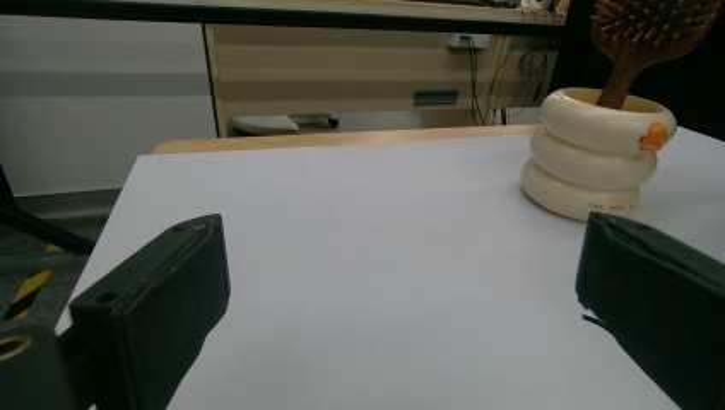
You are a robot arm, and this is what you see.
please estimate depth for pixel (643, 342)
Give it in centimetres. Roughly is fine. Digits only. 7
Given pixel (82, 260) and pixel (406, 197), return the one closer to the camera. pixel (406, 197)
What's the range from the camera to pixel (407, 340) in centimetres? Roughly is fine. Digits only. 21
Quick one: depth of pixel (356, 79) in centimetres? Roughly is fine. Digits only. 148
